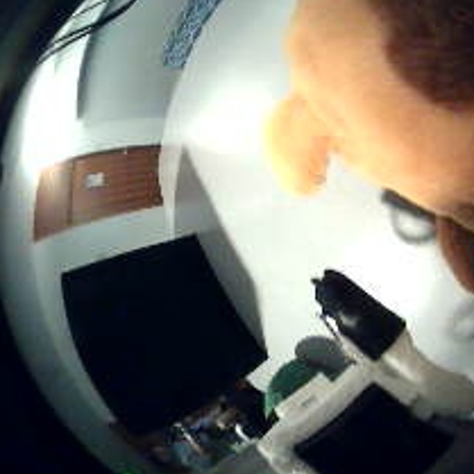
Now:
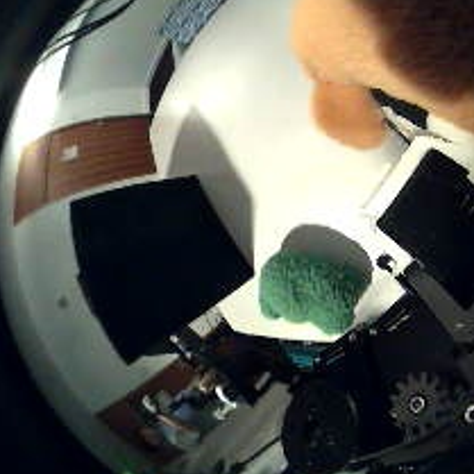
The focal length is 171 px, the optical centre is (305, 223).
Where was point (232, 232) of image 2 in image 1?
[237, 307]
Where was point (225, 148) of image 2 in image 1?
[217, 208]
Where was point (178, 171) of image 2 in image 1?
[180, 223]
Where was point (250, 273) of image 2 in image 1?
[262, 356]
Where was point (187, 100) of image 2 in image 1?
[179, 140]
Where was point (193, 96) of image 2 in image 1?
[184, 135]
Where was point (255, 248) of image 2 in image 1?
[265, 338]
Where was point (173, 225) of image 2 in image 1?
[167, 304]
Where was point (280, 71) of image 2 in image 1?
[270, 89]
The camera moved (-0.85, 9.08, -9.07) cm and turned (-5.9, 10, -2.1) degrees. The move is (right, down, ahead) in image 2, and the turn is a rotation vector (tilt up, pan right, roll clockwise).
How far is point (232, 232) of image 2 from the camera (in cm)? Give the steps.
Match in image 1: (237, 307)
Lens distortion: too large to triangulate
Estimated depth: about 33.6 cm
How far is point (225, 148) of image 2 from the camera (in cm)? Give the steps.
Match in image 1: (217, 208)
Lens distortion: too large to triangulate
Estimated depth: about 28.2 cm
